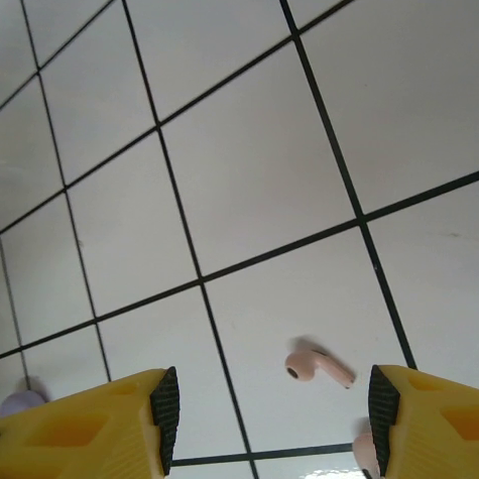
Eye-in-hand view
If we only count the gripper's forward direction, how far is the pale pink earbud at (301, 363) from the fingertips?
roughly 7.4 centimetres
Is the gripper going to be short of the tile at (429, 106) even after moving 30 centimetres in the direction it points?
no
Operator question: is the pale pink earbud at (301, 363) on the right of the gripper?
yes
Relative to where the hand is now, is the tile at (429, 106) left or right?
right
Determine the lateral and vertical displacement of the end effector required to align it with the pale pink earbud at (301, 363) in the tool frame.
right 1.5 centimetres, then down 6.2 centimetres
